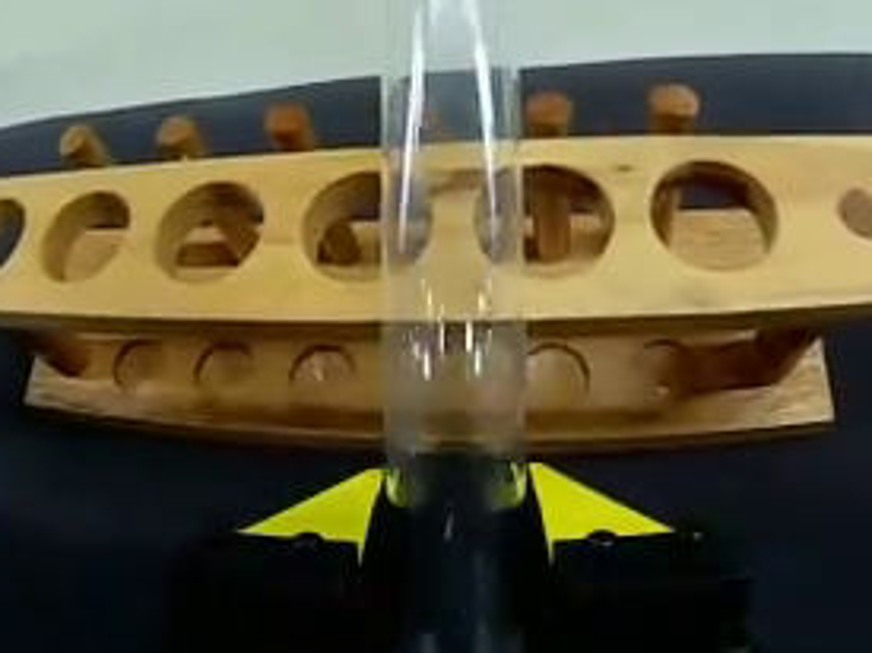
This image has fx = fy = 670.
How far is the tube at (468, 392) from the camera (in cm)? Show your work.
Real size ≈ 2.0 cm
Endpoints: (384, 393), (521, 392)
Size in pixels = √((521 − 384)² + (393 − 392)²) = 137 px
Distance from the camera = focal length × real size ÷ size in pixels = 670 × 2.0 ÷ 137 = 9.8 cm
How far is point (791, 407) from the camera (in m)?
0.16
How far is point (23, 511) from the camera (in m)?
0.16
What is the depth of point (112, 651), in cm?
14.1
